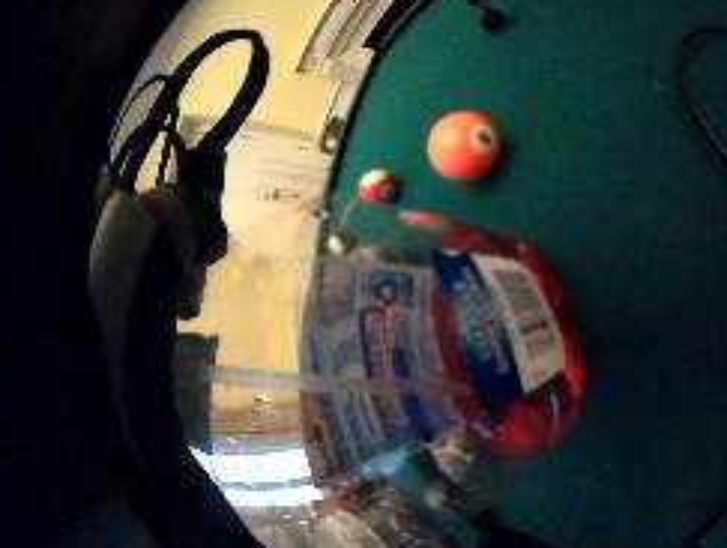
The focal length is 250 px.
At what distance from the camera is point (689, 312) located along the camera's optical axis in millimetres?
36

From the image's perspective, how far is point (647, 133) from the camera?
4.9 cm

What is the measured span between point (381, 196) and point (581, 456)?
1.189 feet

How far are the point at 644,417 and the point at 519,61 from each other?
32.4 cm

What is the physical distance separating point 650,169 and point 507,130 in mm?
134

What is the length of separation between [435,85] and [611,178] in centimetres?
34.0

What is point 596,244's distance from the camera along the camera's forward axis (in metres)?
0.09

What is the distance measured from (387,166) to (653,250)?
431mm

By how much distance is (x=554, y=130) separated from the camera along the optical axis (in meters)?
0.12

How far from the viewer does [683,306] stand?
0.129 feet

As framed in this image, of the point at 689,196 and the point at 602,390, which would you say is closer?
the point at 689,196

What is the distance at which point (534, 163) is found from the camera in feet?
0.44

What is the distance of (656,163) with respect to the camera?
0.158ft

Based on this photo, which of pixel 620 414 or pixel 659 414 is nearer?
pixel 659 414

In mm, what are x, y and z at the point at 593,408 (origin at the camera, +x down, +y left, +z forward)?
(91, -123, 86)

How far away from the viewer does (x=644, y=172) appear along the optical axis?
5.6cm

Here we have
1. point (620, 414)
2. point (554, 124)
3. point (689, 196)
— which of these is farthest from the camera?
point (554, 124)

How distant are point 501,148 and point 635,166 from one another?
0.12 m

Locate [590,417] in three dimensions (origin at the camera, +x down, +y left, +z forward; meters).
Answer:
(0.098, -0.123, 0.086)

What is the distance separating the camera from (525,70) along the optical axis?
141 mm

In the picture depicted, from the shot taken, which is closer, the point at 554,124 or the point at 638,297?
the point at 638,297

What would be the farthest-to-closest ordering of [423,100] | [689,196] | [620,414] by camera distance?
[423,100], [620,414], [689,196]

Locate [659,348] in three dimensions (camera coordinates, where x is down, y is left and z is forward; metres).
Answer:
(0.046, -0.134, 0.051)
